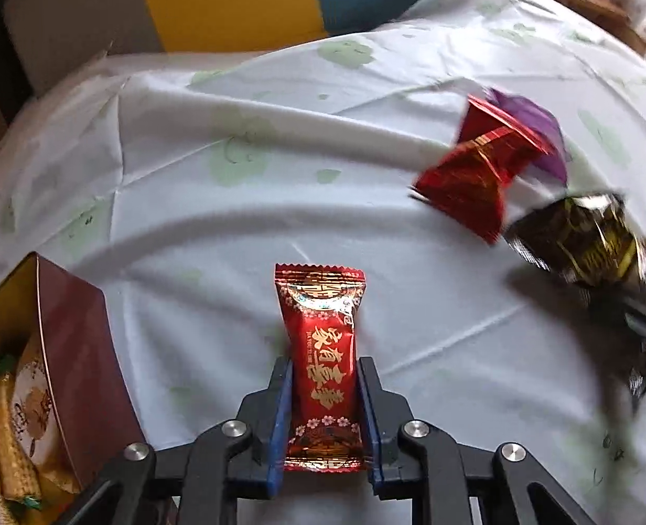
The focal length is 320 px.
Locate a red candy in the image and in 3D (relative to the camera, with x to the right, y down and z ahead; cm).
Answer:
(322, 363), at (0.0, 3.5, 10.8)

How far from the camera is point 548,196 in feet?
0.50

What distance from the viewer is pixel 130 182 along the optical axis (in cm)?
18.9

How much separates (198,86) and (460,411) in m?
0.30

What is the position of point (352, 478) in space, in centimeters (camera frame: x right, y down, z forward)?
(1.2, 8.3, 10.4)

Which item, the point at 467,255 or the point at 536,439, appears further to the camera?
the point at 467,255

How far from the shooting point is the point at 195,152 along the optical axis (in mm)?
191

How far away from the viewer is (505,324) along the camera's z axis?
0.13 metres

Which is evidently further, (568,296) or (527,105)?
(527,105)

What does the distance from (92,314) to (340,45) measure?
0.28 meters

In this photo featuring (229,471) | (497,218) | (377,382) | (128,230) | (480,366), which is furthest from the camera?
(128,230)

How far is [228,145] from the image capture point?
0.622 ft

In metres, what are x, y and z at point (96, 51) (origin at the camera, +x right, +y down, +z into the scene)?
(-0.511, -0.495, 0.479)

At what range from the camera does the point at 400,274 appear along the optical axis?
0.14 meters

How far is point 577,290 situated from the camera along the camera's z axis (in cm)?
12.8

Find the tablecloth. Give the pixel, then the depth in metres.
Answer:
(219, 210), 0.167 metres

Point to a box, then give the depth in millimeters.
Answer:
(79, 367), 100 millimeters

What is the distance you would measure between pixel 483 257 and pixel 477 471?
0.11m

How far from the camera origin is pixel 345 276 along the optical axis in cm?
12.8

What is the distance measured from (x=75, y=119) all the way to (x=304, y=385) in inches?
13.72
